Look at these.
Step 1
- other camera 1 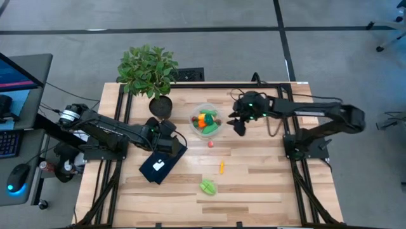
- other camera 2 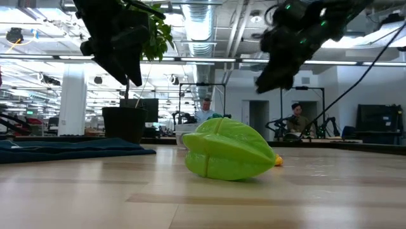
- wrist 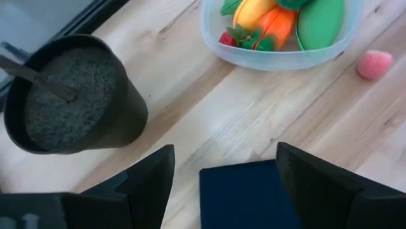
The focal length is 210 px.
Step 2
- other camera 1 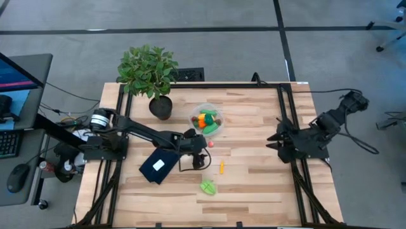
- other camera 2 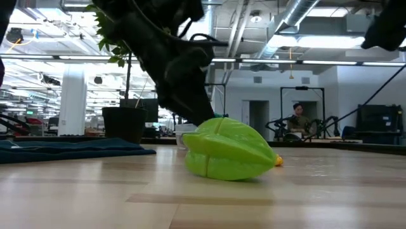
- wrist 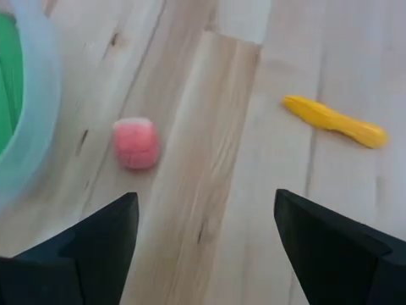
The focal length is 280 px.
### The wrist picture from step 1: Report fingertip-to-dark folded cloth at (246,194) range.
12.8 cm

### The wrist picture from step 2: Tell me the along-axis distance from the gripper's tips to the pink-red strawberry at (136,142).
4.6 cm

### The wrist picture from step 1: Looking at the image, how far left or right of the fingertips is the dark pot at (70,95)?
14.2 cm to the left

